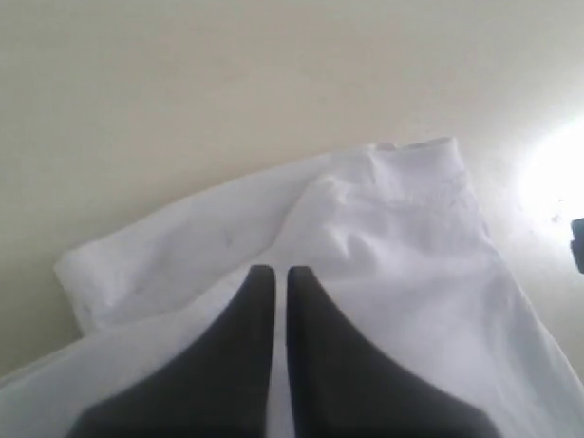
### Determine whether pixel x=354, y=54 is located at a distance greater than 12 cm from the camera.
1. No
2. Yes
2.

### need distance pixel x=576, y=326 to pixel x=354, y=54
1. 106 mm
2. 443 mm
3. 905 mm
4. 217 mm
4.

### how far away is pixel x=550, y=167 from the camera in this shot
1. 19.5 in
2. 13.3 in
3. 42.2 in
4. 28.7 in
2.

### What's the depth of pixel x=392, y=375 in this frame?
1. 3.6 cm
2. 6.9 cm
2.

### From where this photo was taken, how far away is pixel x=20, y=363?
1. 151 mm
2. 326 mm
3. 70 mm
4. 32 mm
1.

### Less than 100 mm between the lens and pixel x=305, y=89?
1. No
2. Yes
1.

